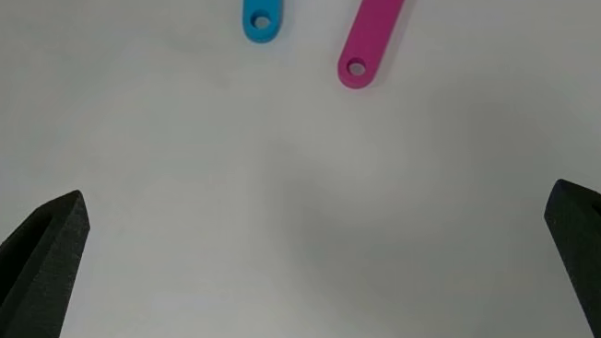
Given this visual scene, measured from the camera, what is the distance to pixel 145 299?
0.892 ft

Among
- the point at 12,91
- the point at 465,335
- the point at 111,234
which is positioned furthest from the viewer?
the point at 12,91

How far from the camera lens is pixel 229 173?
0.932 ft

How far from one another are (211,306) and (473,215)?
0.410 feet

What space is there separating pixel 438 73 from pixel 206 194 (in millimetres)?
122

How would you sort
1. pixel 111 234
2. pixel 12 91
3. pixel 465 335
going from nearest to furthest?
pixel 465 335 < pixel 111 234 < pixel 12 91

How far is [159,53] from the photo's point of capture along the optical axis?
0.301m

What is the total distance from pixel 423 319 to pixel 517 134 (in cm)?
9.4

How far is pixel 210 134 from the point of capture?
28.9 cm

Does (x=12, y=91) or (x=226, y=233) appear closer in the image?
(x=226, y=233)

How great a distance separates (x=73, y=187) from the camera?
28.7 centimetres

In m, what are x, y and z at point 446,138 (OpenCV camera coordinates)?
(0.066, -0.013, 0.281)

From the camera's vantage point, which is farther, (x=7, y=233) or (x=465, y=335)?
(x=7, y=233)

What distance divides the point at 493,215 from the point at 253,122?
0.388 ft

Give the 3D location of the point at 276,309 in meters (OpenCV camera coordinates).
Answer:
(-0.011, 0.064, 0.267)

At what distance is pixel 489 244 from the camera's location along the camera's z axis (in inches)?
10.56

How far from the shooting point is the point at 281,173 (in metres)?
0.282

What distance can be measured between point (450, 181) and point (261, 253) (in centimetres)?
9.2

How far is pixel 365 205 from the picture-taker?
0.906ft

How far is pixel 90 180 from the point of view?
0.944ft

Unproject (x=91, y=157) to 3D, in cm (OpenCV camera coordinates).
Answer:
(-10.2, -0.5, 29.0)

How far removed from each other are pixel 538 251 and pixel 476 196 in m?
0.036
